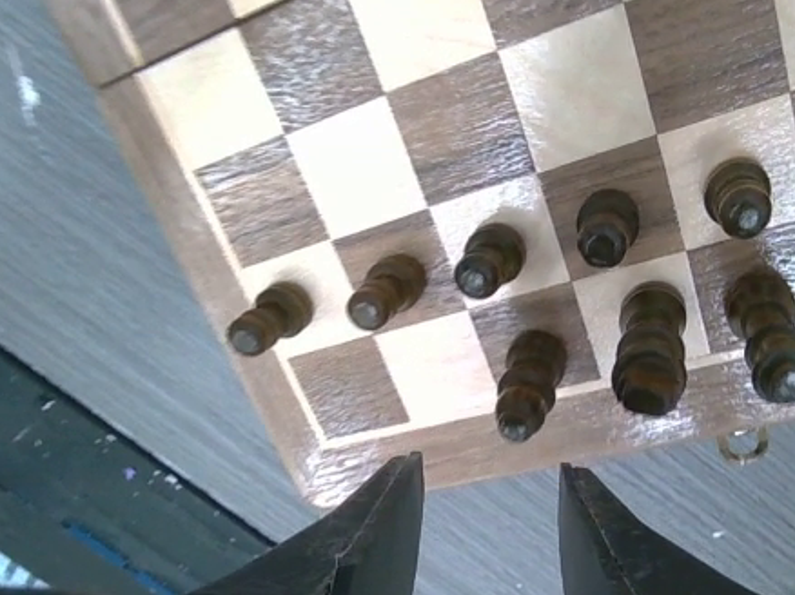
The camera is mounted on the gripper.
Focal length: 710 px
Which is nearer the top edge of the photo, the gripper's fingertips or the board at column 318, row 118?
The board at column 318, row 118.
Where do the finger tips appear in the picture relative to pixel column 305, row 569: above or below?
Above.
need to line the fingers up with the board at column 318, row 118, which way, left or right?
Left.
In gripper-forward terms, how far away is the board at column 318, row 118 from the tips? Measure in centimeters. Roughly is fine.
9 centimeters.
